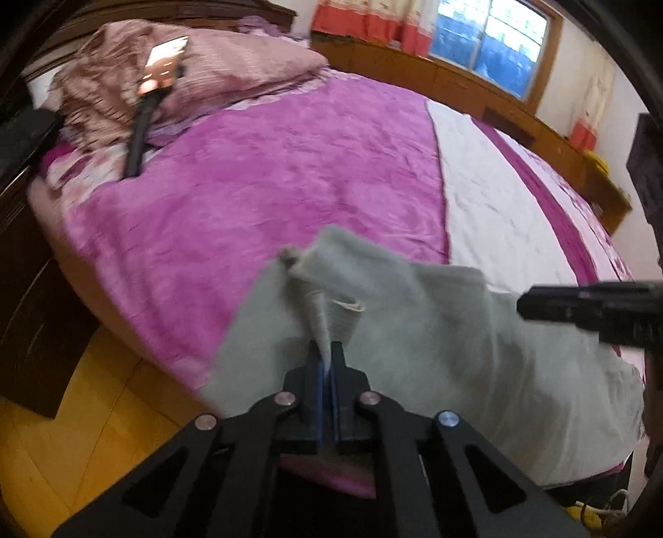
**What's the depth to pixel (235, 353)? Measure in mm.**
It's roughly 132 mm from the lens.

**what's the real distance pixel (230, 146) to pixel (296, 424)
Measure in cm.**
Around 33.4 cm.

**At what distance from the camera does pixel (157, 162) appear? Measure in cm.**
It's 23.2 cm away.

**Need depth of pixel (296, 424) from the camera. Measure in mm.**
Maybe 70 mm.

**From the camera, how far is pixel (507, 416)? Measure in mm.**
Looks like 125 mm.

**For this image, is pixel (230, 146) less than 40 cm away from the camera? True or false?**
True

